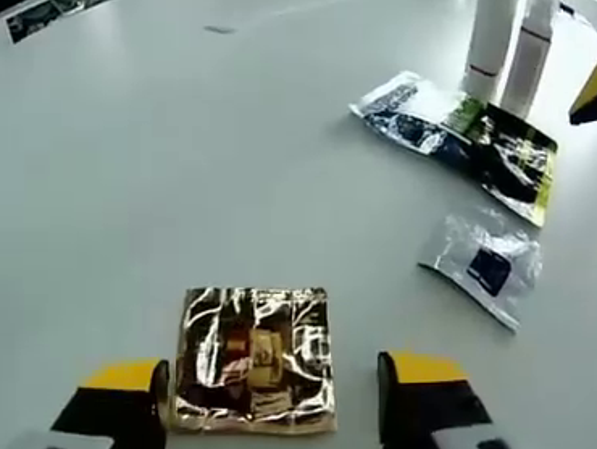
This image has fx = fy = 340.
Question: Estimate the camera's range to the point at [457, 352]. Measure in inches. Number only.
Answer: 5.1

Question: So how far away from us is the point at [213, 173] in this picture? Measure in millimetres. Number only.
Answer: 199

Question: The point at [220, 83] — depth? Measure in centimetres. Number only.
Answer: 27.5

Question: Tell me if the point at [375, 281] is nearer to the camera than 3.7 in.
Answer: no

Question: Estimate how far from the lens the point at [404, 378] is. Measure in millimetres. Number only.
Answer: 85

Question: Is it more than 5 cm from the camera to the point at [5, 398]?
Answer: yes

